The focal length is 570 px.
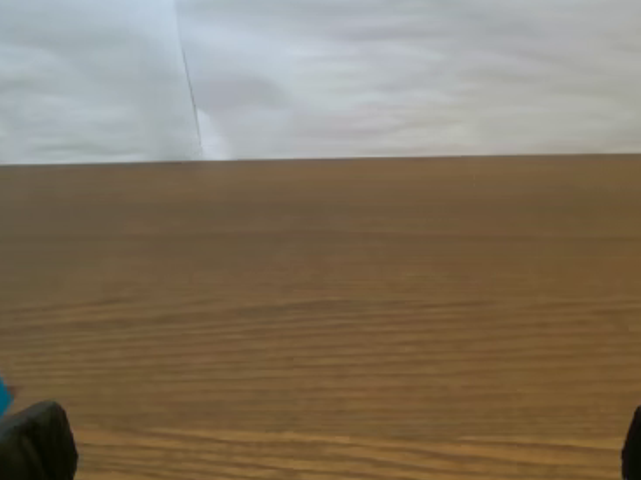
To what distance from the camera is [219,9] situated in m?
0.576

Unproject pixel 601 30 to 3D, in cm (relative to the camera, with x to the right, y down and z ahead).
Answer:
(26.7, -19.9, 53.4)

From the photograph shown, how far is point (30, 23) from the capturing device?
24.05 inches

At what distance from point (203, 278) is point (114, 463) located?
17.5 cm

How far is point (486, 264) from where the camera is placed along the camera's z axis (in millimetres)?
441

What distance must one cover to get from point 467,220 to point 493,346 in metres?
0.167

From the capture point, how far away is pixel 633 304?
1.258 ft

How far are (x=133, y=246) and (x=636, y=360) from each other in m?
0.403

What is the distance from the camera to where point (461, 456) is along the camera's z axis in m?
0.291

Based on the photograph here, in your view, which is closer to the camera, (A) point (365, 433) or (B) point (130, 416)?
(A) point (365, 433)

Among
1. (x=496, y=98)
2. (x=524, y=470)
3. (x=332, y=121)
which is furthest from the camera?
(x=332, y=121)

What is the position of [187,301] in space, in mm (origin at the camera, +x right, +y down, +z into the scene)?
(-99, 46, 434)

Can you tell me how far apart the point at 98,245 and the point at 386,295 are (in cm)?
26.9

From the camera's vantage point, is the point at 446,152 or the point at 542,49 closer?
the point at 542,49

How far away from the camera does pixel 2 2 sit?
0.604 metres

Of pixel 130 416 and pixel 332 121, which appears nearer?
pixel 130 416

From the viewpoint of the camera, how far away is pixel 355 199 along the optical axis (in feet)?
1.817

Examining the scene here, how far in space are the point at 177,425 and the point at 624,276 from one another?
0.328m

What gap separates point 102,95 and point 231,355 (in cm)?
39.8

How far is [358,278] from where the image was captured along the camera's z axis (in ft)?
1.443

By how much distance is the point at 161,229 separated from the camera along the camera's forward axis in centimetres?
53.3

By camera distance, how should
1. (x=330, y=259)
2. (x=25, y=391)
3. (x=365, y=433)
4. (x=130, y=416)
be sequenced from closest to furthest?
1. (x=365, y=433)
2. (x=130, y=416)
3. (x=25, y=391)
4. (x=330, y=259)

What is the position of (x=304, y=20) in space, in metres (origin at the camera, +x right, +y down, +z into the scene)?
(-0.015, -0.216, 0.568)
